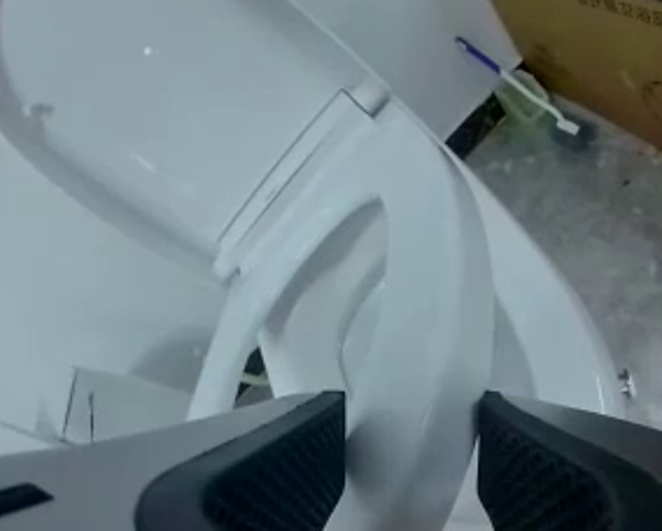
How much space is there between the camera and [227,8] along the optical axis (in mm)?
361

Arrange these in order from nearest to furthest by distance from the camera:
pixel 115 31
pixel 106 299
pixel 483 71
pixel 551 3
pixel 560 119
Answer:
pixel 115 31 < pixel 551 3 < pixel 560 119 < pixel 483 71 < pixel 106 299

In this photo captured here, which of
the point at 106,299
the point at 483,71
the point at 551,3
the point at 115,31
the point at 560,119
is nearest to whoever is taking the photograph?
the point at 115,31

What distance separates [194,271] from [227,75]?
0.28 meters

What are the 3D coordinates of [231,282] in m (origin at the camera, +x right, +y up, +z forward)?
(-0.147, -0.027, 0.537)

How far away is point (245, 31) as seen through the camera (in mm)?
380

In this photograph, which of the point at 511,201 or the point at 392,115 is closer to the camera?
the point at 392,115

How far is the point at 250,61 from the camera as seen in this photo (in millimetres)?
404

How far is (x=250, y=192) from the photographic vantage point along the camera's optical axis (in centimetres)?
50.8

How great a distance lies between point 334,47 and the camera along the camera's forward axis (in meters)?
0.37

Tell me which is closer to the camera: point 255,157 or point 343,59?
point 343,59

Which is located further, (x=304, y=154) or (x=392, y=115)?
(x=304, y=154)

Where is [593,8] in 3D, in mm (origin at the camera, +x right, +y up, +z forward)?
(356, 369, 329)

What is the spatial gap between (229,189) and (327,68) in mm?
215

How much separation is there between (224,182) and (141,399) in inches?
22.03

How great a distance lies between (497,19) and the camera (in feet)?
1.99

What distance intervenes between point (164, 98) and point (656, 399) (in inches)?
32.48

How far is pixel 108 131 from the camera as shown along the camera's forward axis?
16.98 inches

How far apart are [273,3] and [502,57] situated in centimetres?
60.5

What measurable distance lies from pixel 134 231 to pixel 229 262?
0.14 m

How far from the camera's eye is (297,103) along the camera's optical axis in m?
0.44

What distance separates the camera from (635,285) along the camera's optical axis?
18.11 inches

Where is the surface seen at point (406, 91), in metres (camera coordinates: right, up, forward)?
(0.152, 0.376, 0.692)
